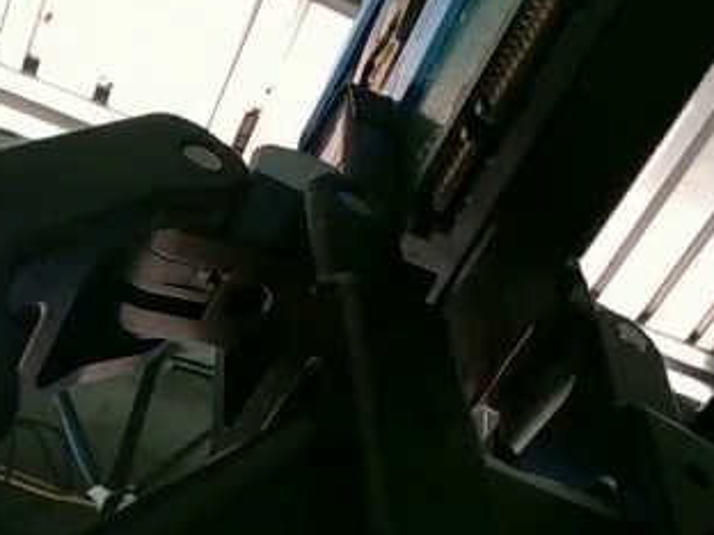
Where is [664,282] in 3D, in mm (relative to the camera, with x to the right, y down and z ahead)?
(195, 9, 570)

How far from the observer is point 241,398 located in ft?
0.362

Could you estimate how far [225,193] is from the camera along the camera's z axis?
10.5cm

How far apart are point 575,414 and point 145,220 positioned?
0.196ft

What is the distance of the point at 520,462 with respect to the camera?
0.408 ft

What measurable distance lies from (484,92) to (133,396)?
1.603 metres

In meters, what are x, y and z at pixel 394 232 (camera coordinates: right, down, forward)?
(0.005, -0.005, 0.118)

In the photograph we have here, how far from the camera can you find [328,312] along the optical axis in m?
0.097

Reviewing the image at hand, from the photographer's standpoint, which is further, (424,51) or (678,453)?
(424,51)

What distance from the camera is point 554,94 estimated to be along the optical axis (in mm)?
107

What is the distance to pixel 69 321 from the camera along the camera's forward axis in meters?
0.101

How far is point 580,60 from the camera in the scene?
4.10 inches

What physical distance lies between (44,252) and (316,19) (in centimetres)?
41.6

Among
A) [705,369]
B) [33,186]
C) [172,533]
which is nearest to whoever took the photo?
[172,533]

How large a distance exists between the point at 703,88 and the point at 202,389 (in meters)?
1.270

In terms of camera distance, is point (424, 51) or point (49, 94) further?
point (49, 94)

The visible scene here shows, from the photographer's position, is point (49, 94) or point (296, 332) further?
point (49, 94)

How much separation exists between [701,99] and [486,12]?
0.414 meters

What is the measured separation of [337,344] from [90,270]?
2.8 centimetres

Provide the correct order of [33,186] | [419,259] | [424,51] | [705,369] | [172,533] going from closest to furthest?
[172,533]
[33,186]
[419,259]
[424,51]
[705,369]

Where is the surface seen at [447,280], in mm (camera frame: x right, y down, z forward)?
(12, 2, 118)

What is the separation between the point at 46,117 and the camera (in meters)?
0.511

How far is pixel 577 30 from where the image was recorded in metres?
0.104
